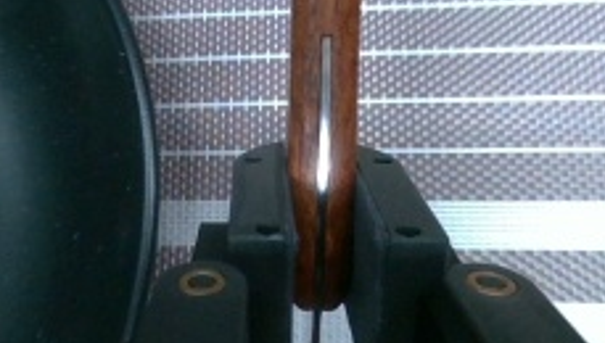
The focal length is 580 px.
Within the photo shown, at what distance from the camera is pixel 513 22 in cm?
14.4

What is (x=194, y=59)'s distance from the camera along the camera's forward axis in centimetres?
14.7

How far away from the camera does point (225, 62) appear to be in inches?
5.76

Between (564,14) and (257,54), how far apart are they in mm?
75

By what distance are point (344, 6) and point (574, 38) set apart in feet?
0.266

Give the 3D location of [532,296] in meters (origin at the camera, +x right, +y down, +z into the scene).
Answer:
(0.027, 0.015, 0.071)

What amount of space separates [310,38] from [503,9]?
7.7 cm

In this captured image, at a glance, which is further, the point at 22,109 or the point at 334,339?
the point at 22,109

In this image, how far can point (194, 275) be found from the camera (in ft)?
0.238

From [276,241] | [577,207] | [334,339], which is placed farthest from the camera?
[577,207]

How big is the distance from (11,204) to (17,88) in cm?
2.9

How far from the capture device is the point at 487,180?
13.6cm

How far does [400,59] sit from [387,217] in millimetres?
73

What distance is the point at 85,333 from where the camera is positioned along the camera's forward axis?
0.372 ft

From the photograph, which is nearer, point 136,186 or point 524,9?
point 136,186

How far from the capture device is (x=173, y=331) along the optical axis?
0.062 m

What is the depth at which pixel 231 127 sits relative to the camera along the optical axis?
5.61 inches

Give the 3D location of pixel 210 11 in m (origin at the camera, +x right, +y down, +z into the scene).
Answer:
(-0.025, -0.042, 0.150)

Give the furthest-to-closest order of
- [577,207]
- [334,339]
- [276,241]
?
[577,207]
[334,339]
[276,241]

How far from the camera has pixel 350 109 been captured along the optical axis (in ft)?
0.296

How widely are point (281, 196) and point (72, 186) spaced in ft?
0.207

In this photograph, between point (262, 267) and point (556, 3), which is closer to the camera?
point (262, 267)

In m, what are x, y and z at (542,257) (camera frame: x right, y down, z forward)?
(0.053, 0.019, 0.132)
